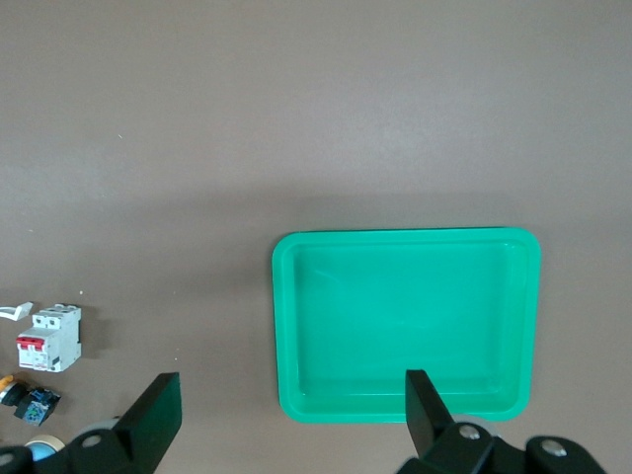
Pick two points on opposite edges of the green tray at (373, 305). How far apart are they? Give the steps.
True size: about 33.6 cm
Edges: (276, 328), (534, 322)
Size in the image = sqrt((534 - 276)^2 + (328 - 322)^2) = 258 px
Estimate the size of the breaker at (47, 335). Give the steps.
True size: about 7.9 cm
Edges: (47, 308), (49, 370)
Size in the image = sqrt((49 - 47)^2 + (370 - 308)^2) = 62 px
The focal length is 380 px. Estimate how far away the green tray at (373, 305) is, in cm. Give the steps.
Depth = focal length * true size / size in the image = 380 * 33.6 / 258 = 49.5 cm
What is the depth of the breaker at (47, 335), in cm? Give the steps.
Depth = focal length * true size / size in the image = 380 * 7.9 / 62 = 48.4 cm
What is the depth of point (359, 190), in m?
0.48
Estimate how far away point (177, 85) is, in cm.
46.8
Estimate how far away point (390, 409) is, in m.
0.52
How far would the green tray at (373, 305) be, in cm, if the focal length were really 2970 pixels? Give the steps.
Depth = focal length * true size / size in the image = 2970 * 33.6 / 258 = 386.8 cm
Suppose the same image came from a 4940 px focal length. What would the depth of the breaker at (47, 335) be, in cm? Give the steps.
Depth = focal length * true size / size in the image = 4940 * 7.9 / 62 = 629.5 cm
